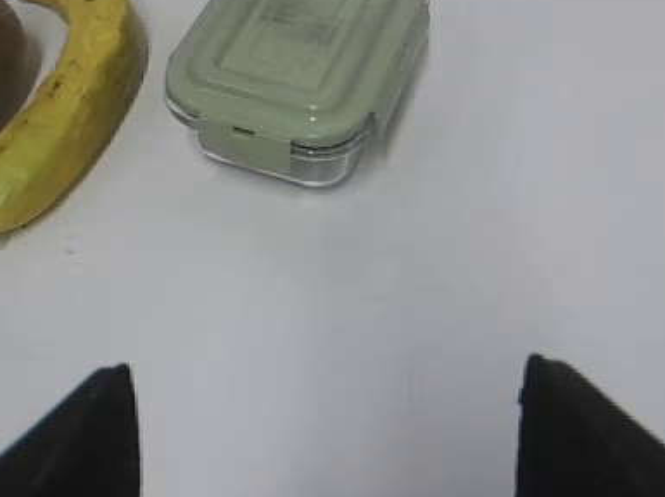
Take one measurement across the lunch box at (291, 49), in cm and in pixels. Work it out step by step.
Actual span ≈ 11.1 cm
Edges: (204, 6), (400, 104)
Span in the image = sqrt((400 - 204)^2 + (104 - 6)^2) = 219 px
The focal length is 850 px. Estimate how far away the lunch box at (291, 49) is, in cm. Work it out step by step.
Depth = focal length * actual span / span in the image = 850 * 11.1 / 219 = 43.1 cm
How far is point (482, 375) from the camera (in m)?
0.374
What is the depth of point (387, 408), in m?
0.365
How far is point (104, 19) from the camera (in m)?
0.451
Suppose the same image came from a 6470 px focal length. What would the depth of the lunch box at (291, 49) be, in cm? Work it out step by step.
Depth = focal length * actual span / span in the image = 6470 * 11.1 / 219 = 327.9 cm
